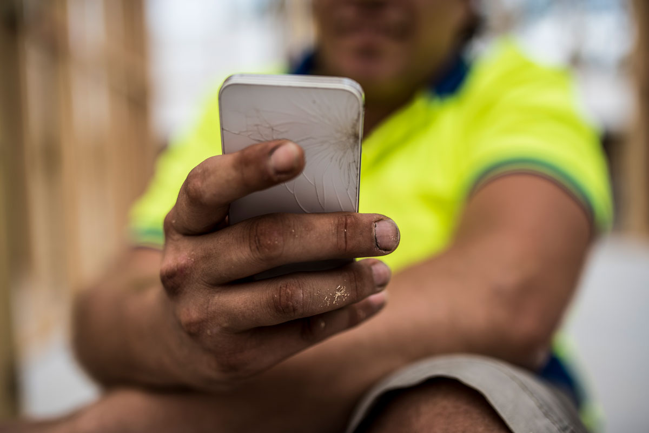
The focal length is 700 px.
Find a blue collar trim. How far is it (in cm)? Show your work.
Pixel: (436, 85)
Endpoints: (295, 65), (466, 77)
Apparent size = √((466 - 295)² + (77 - 65)²) = 171 px
Actual size ≈ 16.2 cm
Distance from the camera = focal length · actual size / apparent size = 700 · 16.2 / 171 = 66.3 cm
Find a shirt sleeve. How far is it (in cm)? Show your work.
Pixel: (536, 133)
Endpoints: (481, 65), (611, 223)
Apparent size = √((611 - 481)² + (223 - 65)²) = 205 px
Actual size ≈ 16.8 cm
Distance from the camera = focal length · actual size / apparent size = 700 · 16.8 / 205 = 57.4 cm
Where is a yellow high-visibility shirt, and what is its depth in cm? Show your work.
Pixel: (441, 159)
Endpoints: (149, 185), (600, 146)
Apparent size = √((600 - 149)² + (185 - 146)²) = 453 px
Actual size ≈ 39.3 cm
Distance from the camera = focal length · actual size / apparent size = 700 · 39.3 / 453 = 60.7 cm
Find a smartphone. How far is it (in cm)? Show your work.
Pixel: (304, 126)
Endpoints: (273, 75), (339, 264)
Apparent size = √((339 - 273)² + (264 - 75)²) = 200 px
Actual size ≈ 9.3 cm
Distance from the camera = focal length · actual size / apparent size = 700 · 9.3 / 200 = 32.6 cm
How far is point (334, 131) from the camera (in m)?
0.324
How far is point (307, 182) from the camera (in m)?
0.331
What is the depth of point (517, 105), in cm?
58.5
